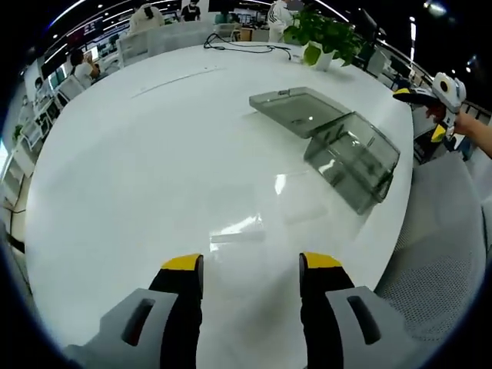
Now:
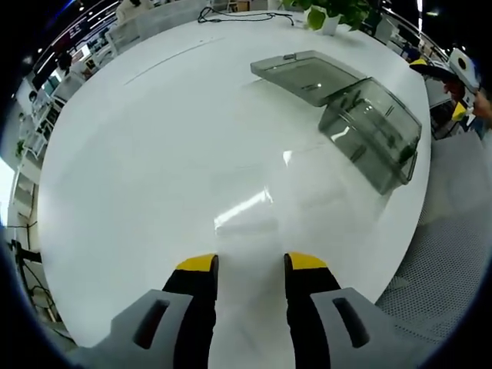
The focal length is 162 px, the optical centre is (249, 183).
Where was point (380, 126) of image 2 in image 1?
[361, 156]
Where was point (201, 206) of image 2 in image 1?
[197, 217]
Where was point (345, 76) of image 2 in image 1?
[331, 111]
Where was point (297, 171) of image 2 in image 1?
[284, 193]
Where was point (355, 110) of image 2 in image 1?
[339, 142]
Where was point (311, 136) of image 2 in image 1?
[297, 164]
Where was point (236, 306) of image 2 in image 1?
[225, 310]
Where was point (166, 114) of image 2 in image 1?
[170, 133]
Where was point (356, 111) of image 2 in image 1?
[340, 144]
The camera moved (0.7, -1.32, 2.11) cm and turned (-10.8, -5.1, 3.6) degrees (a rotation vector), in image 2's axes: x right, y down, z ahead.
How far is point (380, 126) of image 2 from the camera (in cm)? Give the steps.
Same point in image 1: (361, 156)
Lens distortion: too large to triangulate
Estimated depth ~ 17.6 cm
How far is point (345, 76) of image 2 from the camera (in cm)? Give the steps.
Same point in image 1: (331, 111)
Lens distortion: too large to triangulate
Estimated depth ~ 18.6 cm
